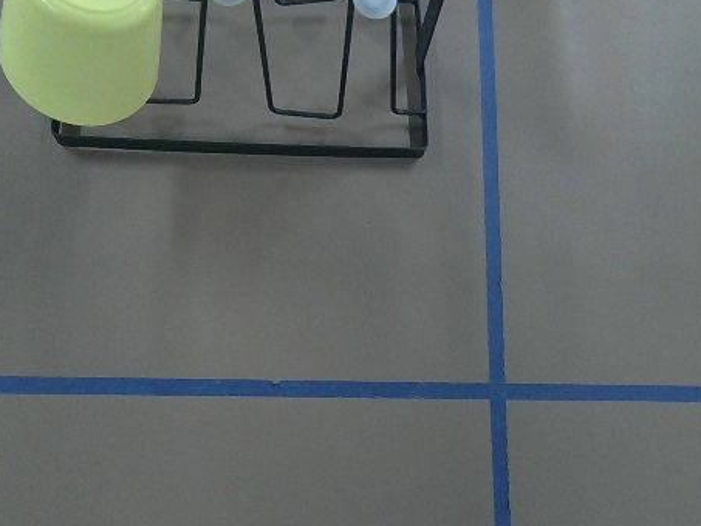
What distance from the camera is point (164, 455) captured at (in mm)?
404

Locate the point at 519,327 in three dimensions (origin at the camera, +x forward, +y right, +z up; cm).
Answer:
(44.3, 10.5, -4.0)

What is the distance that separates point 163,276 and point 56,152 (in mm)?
101

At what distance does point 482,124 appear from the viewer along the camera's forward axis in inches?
18.72

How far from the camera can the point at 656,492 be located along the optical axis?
1.391ft

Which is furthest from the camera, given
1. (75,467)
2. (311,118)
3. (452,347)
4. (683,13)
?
(683,13)

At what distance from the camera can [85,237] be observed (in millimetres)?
432

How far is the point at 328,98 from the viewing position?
46.9cm

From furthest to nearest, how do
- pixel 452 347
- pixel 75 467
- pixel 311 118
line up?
pixel 311 118 → pixel 452 347 → pixel 75 467

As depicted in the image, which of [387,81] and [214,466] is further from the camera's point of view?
[387,81]

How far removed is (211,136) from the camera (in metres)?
0.454

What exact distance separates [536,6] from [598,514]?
337 millimetres

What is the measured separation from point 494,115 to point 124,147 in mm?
236

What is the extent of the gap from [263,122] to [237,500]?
0.757 ft

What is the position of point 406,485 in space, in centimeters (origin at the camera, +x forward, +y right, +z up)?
(41.2, 3.2, -13.0)

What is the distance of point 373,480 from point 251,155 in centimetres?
21.2

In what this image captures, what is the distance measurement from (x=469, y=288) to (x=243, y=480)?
17.8 centimetres

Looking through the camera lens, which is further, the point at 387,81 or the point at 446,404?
the point at 387,81

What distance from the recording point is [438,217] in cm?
45.6

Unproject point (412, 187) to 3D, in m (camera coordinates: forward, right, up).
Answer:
(0.459, 0.039, 0.048)

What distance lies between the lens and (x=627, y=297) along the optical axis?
454mm

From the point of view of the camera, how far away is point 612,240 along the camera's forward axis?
463 mm
